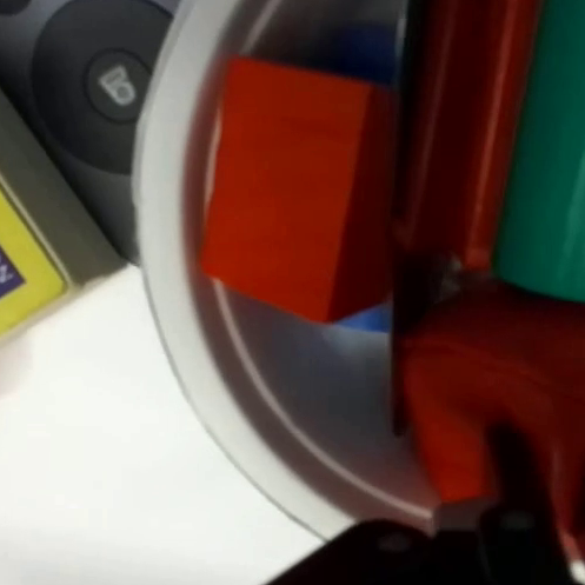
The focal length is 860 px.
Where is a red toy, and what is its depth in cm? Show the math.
Location: (298, 211)
Endpoints: (291, 312), (323, 74)
Apparent size = √((323 − 291)² + (312 − 74)²) = 240 px
Physical size ≈ 4.0 cm
Distance = focal length × physical size ÷ apparent size = 860 × 4.0 ÷ 240 = 14.3 cm
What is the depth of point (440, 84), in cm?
16.2
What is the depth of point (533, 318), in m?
0.168
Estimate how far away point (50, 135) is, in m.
0.198
